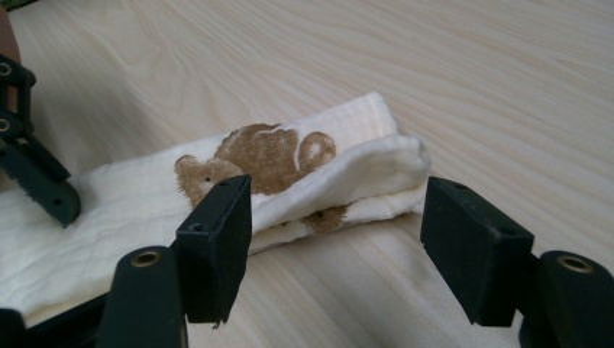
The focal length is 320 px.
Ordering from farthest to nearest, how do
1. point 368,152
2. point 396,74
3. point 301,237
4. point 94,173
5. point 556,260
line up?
point 396,74
point 94,173
point 301,237
point 368,152
point 556,260

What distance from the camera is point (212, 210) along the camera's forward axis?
0.242ft

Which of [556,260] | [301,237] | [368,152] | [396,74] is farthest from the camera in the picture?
[396,74]

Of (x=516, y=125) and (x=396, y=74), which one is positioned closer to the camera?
(x=516, y=125)

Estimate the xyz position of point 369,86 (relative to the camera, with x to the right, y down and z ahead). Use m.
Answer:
(0.040, -0.055, 0.197)

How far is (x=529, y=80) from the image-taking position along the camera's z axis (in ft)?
0.618

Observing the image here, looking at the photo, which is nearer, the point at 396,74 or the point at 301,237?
the point at 301,237

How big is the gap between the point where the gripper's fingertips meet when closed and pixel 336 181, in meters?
0.004

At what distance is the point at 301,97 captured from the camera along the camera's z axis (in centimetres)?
19.6

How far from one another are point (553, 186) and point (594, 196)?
1.6cm

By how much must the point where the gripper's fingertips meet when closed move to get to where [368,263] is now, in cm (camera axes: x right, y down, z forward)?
(1.8, 3.2, 2.4)

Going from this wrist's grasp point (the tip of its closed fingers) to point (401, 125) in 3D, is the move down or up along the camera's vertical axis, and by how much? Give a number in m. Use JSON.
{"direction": "up", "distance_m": 0.034}

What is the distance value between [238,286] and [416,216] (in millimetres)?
91

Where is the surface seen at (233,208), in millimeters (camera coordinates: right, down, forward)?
(-18, 8, 78)

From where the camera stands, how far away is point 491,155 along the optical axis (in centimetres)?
16.2

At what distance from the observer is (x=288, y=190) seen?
11.6cm

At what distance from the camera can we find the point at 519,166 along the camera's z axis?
15.7cm

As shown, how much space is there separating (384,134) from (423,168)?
29 millimetres

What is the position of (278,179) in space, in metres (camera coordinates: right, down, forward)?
(-0.013, 0.002, 0.150)

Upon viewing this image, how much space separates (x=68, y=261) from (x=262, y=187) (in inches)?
3.18

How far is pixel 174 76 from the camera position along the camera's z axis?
0.218 metres

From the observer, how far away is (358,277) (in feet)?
0.438

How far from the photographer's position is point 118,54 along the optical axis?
0.787 feet

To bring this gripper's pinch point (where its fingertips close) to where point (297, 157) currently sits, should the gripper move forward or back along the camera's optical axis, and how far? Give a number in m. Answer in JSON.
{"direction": "forward", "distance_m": 0.040}

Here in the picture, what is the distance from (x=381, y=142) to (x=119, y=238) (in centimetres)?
11.4

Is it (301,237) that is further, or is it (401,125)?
(401,125)

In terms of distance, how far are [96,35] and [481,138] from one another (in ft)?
0.976
